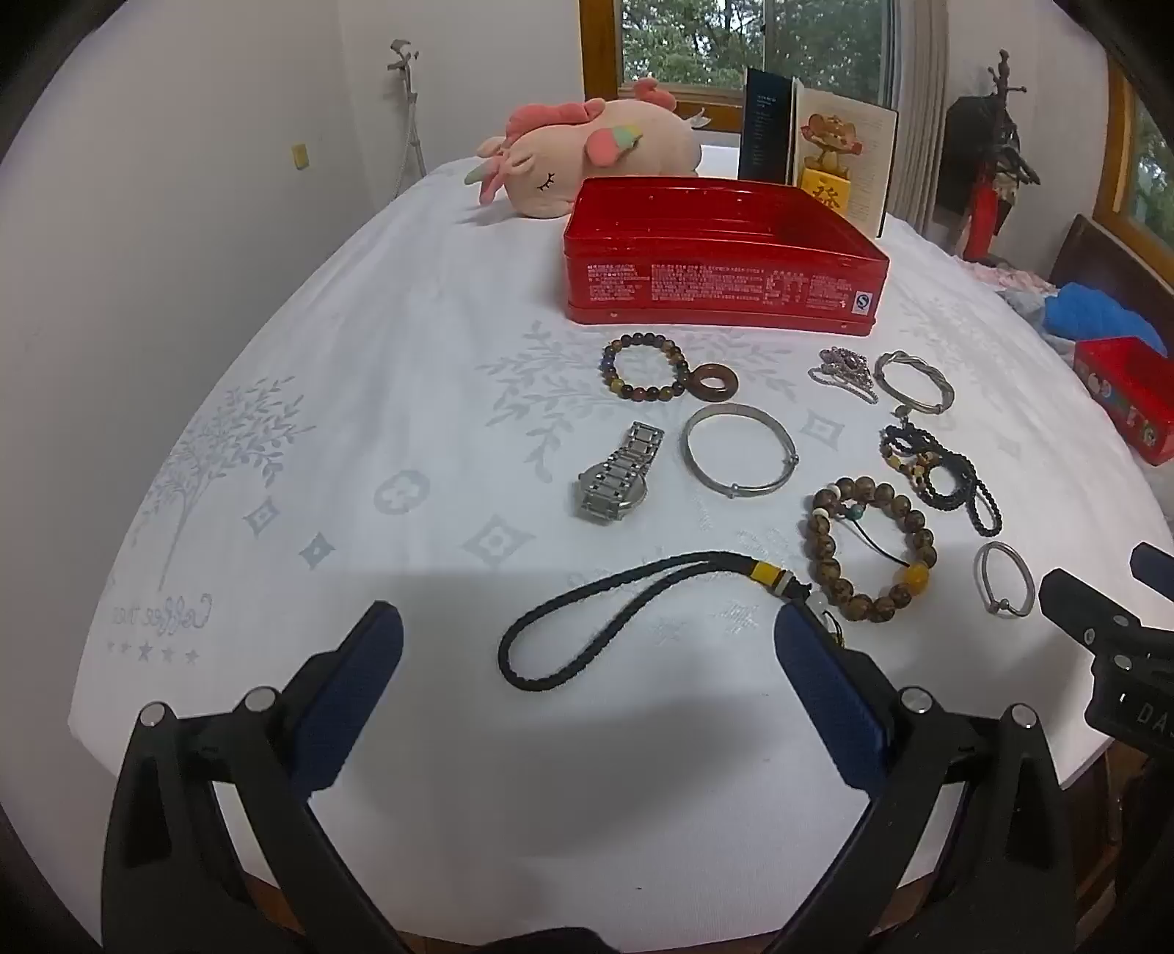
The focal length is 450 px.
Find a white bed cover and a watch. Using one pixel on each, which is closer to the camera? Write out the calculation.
White bed cover: at (397, 442), depth ≈ 25.5 cm
Watch: at (613, 485), depth ≈ 20.3 cm
Compare the depths: 20.3 < 25.5
Answer: watch
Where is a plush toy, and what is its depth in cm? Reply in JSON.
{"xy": [552, 147], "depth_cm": 42.3}
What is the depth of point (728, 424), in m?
0.242
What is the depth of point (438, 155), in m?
1.452
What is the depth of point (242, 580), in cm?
19.8
